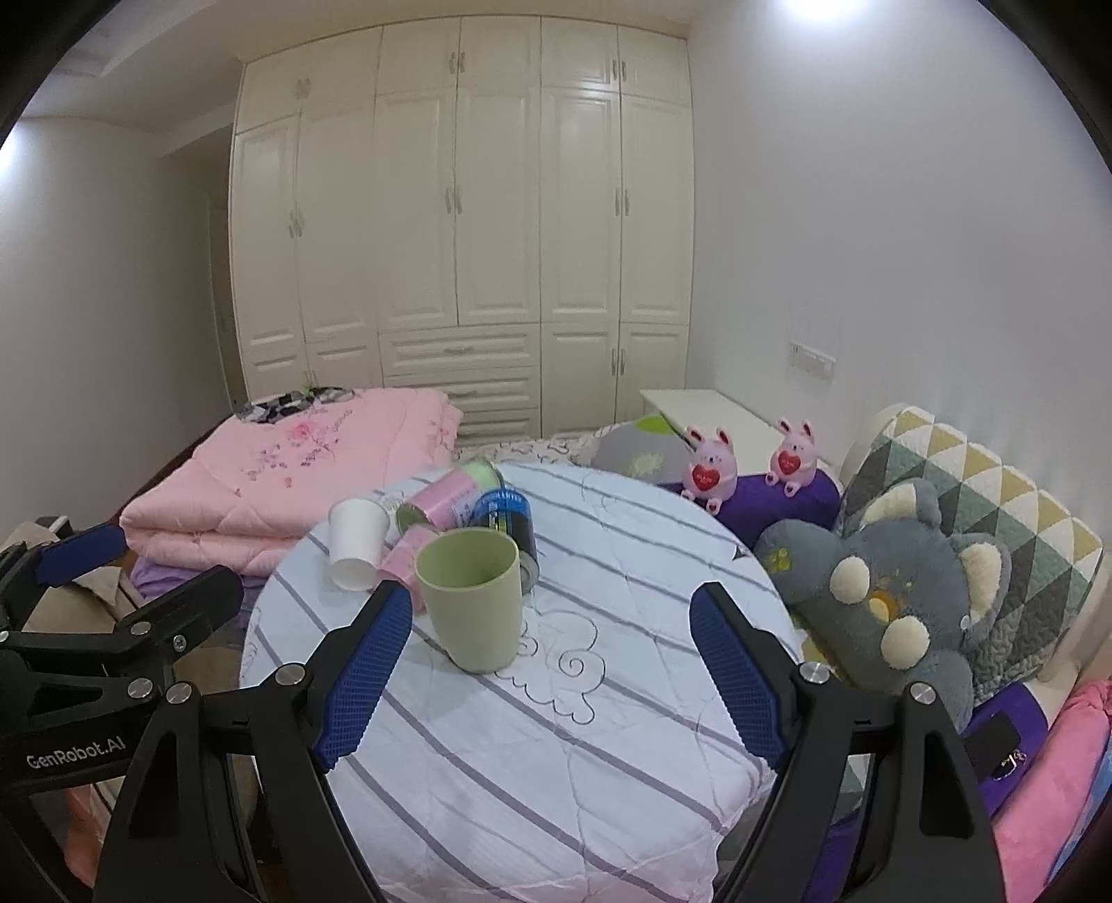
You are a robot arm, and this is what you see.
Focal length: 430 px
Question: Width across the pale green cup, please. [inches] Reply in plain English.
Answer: Just about 2.8 inches.

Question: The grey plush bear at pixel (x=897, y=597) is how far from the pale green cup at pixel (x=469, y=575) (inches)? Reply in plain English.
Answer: It's about 28.1 inches.

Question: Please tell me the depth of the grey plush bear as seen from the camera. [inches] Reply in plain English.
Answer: The grey plush bear sits about 21.3 inches away.

